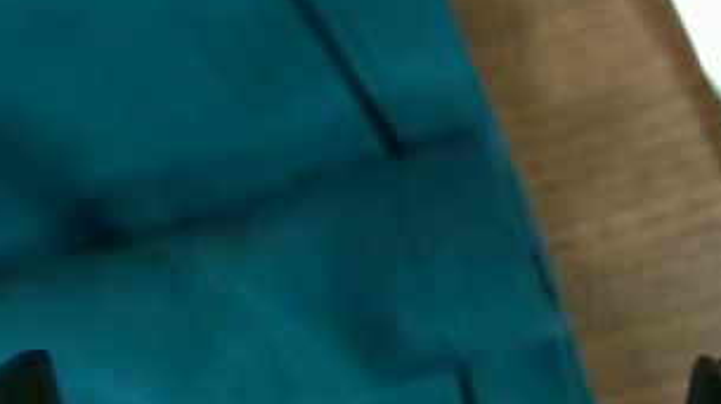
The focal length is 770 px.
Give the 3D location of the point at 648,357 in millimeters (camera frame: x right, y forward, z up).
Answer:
(55, 148, -30)

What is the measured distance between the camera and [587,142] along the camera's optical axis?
141 mm

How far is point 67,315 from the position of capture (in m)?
0.165

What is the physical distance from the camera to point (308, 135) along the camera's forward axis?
0.148 meters

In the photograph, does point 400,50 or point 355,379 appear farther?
point 355,379

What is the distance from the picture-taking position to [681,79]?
0.135 meters

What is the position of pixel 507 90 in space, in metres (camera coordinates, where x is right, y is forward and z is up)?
(0.028, 0.142, 0.021)

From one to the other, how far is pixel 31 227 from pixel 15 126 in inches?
0.88

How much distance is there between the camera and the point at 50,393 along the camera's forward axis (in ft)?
0.317

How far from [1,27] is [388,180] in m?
0.083

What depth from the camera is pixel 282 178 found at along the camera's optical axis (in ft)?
0.503

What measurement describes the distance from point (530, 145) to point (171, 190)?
0.073 m

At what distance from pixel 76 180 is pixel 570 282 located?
0.102 m

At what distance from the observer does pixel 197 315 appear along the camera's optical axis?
0.520 feet

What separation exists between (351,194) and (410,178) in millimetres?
12

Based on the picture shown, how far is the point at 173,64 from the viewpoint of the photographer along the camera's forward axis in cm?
14.6

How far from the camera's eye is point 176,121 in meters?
0.151

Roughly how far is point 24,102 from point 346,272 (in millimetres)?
74

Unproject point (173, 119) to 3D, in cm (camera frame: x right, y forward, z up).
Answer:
(-3.6, 15.1, 1.6)

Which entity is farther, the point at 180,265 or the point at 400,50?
the point at 180,265
